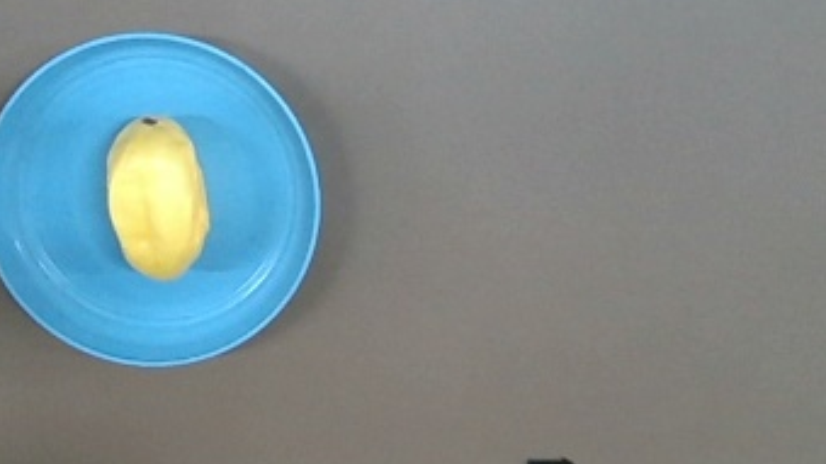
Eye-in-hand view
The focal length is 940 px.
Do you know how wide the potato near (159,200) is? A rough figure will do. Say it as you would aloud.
five centimetres

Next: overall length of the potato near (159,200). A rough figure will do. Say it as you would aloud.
nine centimetres

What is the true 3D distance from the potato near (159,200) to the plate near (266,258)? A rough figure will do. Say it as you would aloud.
nine centimetres

